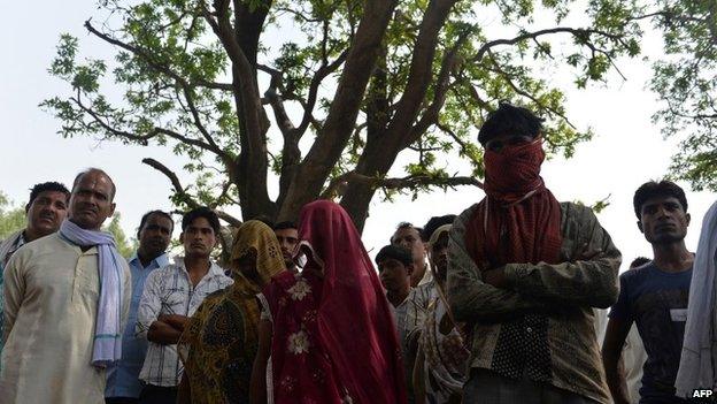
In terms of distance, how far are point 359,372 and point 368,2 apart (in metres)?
6.64

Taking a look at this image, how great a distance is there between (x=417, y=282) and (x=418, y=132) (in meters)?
5.06

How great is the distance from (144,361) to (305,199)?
443cm

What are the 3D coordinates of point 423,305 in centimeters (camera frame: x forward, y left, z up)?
(409, -35, -56)

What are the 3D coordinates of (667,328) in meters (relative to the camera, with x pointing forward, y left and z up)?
(3.57, -1.47, -0.60)

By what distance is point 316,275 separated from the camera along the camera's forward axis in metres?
3.28

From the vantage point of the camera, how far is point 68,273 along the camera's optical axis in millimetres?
4070

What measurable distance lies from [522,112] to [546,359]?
36.3 inches

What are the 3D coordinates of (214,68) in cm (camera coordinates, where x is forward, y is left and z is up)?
(1145, 220, 204)

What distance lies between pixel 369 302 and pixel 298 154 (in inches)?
302

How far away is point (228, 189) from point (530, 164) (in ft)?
35.4

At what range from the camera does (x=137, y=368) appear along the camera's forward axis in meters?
4.58

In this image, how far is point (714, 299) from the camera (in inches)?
115

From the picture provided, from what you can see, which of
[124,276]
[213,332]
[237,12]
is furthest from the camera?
[237,12]

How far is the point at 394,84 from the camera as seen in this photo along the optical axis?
11.3m

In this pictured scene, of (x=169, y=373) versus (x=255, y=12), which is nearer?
(x=169, y=373)

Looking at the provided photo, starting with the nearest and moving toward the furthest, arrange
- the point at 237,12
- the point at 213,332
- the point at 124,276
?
the point at 213,332
the point at 124,276
the point at 237,12

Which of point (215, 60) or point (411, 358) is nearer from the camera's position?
point (411, 358)

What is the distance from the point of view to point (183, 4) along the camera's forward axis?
390 inches

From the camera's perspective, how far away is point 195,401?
12.0 feet

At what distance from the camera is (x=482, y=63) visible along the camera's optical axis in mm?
11906

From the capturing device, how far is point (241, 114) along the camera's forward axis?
1042cm
